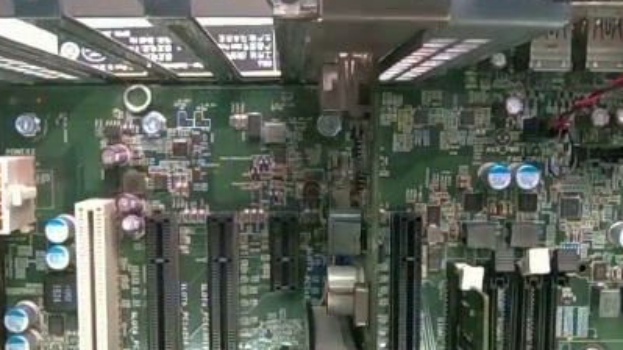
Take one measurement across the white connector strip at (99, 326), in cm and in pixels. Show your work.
Actual size ≈ 1.2 cm
Edge pixels: (79, 327), (118, 326)
Size in the image = √((118 − 79)² + (327 − 326)²) = 39 px
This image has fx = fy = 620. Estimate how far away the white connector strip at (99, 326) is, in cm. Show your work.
Distance from the camera = focal length × actual size / size in the image = 620 × 1.2 / 39 = 19.1 cm
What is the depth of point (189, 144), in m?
0.206
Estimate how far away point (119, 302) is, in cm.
20.7
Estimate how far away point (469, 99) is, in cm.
20.7
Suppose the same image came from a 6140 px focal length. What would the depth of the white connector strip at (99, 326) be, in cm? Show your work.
Distance from the camera = focal length × actual size / size in the image = 6140 × 1.2 / 39 = 188.9 cm
